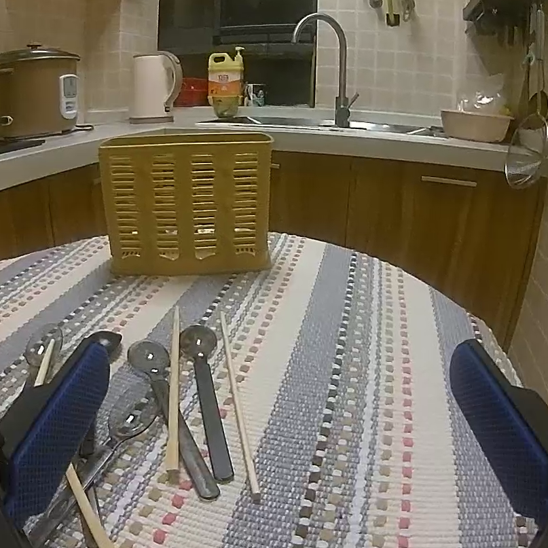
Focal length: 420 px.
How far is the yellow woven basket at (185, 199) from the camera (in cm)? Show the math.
True size ~ 18.1 cm
Edges: (104, 203), (268, 203)
Apparent size = 268 - 104 = 164 px
Distance = focal length * true size / apparent size = 420 * 18.1 / 164 = 46.4 cm
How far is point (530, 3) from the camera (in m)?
0.811
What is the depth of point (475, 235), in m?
1.010
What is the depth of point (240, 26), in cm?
160.4
